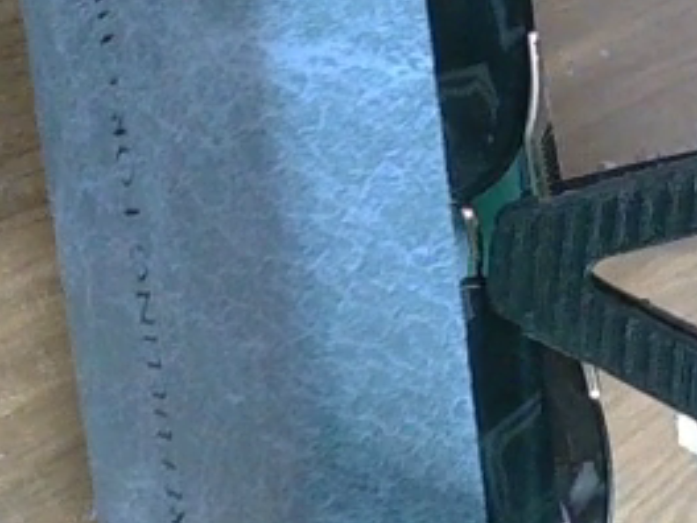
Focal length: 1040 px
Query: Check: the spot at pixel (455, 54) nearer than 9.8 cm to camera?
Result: No.
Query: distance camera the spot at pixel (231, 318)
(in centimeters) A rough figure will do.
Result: About 9 cm.
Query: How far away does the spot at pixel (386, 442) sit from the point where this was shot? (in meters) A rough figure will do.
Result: About 0.09 m.
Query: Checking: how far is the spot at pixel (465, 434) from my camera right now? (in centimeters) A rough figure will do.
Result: About 9 cm.
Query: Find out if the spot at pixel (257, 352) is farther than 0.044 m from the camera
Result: Yes.
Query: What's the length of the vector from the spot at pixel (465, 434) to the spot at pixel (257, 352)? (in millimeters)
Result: About 19 mm.
